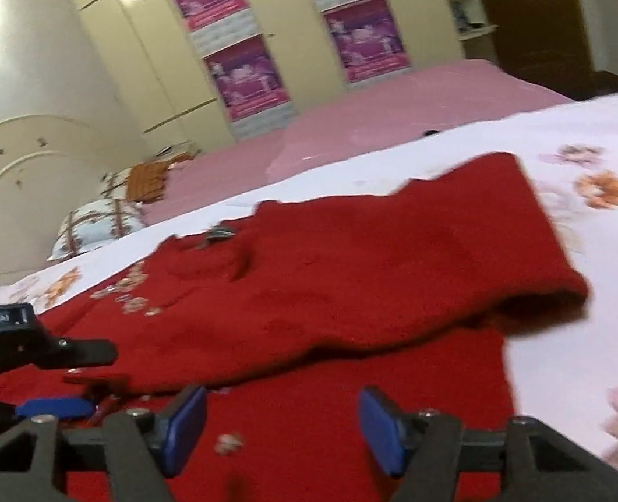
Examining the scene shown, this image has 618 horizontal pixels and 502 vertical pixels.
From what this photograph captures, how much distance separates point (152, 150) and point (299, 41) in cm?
113.9

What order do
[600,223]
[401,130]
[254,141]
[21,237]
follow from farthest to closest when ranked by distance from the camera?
[254,141] > [21,237] > [401,130] > [600,223]

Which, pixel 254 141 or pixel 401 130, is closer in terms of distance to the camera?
pixel 401 130

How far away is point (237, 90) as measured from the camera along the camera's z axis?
245.9 cm

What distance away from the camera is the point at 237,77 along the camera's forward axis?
241.8 cm

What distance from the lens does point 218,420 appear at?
0.206 meters

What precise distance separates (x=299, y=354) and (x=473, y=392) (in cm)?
9.1

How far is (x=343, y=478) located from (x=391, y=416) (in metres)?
0.071

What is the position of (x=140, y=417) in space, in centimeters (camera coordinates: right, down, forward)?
(-3.9, 3.8, 9.1)

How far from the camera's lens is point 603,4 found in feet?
7.367

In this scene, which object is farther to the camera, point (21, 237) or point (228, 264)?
point (21, 237)

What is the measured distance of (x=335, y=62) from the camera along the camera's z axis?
93.33 inches

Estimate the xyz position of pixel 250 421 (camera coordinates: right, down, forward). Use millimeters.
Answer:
(-28, 82, 197)

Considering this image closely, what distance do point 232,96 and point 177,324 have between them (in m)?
2.431

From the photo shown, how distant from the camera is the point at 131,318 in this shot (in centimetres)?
34.6

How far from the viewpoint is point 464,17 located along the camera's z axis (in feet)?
8.352

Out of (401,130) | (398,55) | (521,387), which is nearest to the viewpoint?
(521,387)

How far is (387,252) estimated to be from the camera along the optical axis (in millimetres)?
271

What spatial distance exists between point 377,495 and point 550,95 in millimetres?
1297

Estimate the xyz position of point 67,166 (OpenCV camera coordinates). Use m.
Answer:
(-1.115, -0.419, 1.796)

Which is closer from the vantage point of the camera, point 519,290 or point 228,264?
point 519,290

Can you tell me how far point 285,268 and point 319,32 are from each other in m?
2.346

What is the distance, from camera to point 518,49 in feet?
8.649
